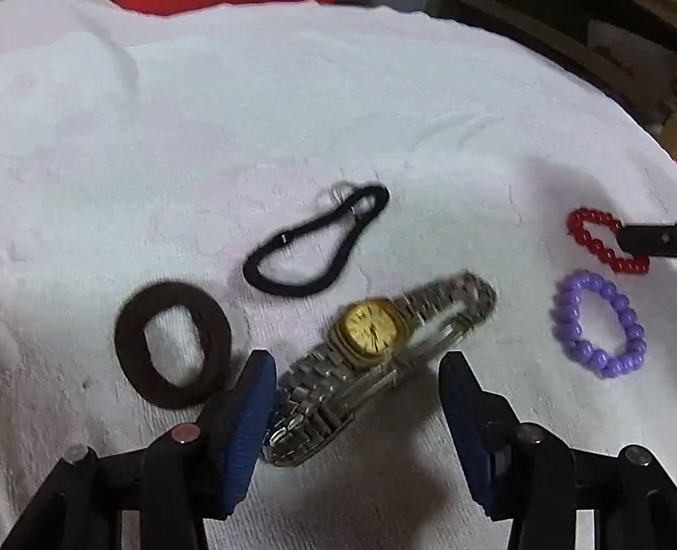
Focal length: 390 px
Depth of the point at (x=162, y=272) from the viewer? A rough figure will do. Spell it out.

Fourteen centimetres.

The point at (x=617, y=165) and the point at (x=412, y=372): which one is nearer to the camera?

The point at (x=412, y=372).

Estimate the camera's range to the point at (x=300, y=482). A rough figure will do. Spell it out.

Ten centimetres.

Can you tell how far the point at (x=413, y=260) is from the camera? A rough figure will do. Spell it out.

Sixteen centimetres.

